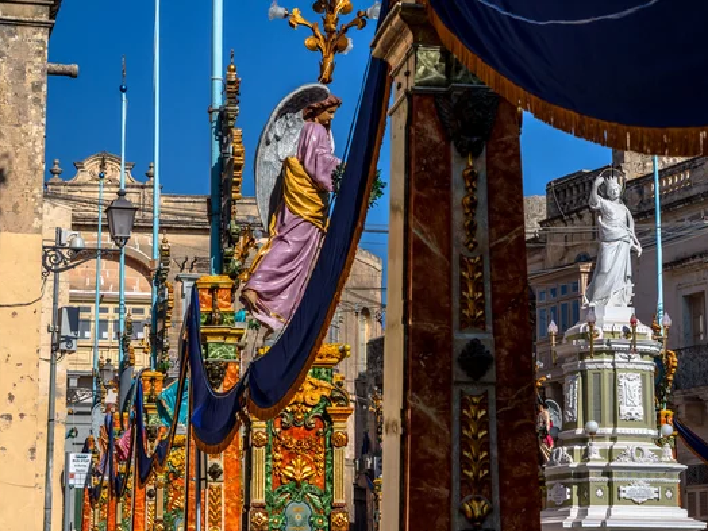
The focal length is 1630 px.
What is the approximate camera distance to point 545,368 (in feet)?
138

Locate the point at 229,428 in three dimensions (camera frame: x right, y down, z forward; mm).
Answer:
(-1125, 1472, 14679)

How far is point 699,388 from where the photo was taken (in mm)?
36175

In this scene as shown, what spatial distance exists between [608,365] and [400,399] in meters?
16.9

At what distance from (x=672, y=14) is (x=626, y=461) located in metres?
18.6

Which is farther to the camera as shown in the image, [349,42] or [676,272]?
[676,272]

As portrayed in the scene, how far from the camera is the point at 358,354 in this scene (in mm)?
61531

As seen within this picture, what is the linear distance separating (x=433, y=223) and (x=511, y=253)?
439 mm

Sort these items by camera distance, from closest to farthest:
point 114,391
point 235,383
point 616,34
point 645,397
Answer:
point 616,34, point 235,383, point 645,397, point 114,391

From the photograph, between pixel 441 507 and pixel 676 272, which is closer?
pixel 441 507

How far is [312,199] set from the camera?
1412 centimetres

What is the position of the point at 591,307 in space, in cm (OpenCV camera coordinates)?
(364, 64, 2501)

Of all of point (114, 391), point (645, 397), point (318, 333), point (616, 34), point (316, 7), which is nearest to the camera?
point (616, 34)

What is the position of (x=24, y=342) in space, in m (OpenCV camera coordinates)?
(-2.96, 0.69, 14.70)

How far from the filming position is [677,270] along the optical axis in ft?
132

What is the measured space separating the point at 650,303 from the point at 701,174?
136 inches

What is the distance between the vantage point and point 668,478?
2349 centimetres

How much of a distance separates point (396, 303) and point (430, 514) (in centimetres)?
105

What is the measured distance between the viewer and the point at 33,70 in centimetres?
1506

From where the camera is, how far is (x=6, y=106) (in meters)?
14.9

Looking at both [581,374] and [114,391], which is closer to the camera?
[581,374]

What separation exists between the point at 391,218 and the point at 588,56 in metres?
2.29

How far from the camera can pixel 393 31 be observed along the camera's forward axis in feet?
27.2
